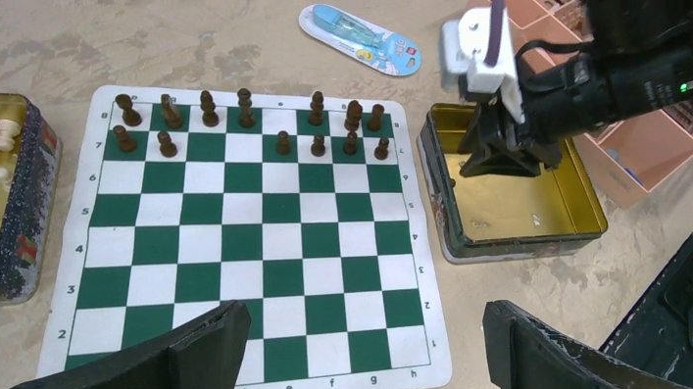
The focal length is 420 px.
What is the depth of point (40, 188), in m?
0.357
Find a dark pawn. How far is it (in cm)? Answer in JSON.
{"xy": [125, 141], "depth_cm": 40.6}
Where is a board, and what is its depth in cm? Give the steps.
Pixel: (212, 225)
Edges: (63, 241), (431, 261)
Apparent size = sqrt((431 - 63)^2 + (261 - 241)^2) = 369 px
Physical size: about 33.5 cm
Depth = focal length * physical size / apparent size = 420 * 33.5 / 369 = 38.1 cm
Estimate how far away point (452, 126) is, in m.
0.490
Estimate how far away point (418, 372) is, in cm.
38.4
